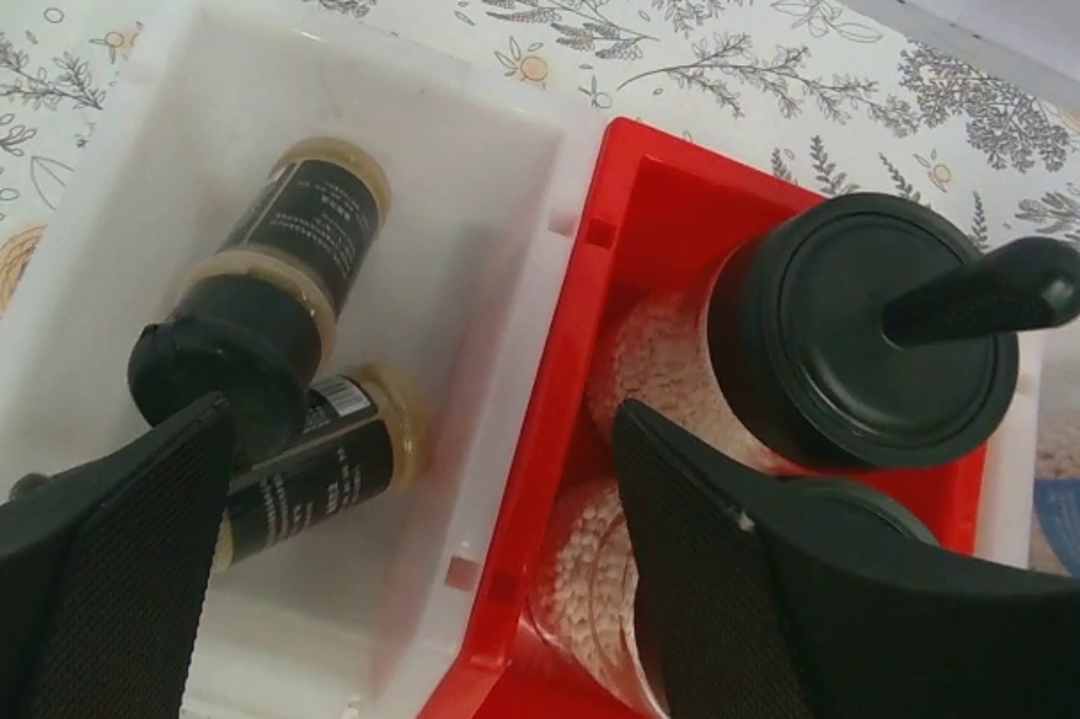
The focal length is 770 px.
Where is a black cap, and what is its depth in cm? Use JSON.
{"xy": [858, 403], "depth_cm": 15.7}
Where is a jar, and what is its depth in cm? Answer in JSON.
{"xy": [802, 359], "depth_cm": 15.9}
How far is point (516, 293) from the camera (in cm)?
19.0
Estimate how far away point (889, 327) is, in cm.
15.9
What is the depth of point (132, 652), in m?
0.098
